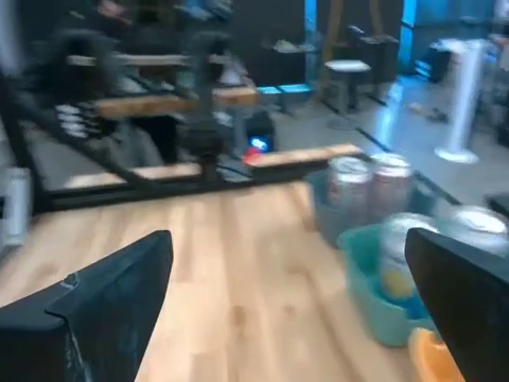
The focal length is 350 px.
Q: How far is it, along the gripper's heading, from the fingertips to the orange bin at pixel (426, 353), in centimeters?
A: 15.0
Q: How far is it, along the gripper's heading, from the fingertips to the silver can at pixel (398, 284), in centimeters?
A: 23.5
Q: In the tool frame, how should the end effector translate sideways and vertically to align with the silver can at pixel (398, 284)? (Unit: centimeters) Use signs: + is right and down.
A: 14.1, 18.4
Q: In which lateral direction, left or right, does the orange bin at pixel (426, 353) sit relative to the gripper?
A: right
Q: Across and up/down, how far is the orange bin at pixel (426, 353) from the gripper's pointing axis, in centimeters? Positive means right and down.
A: 14.0, 20.0
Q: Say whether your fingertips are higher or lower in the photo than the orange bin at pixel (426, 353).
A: higher
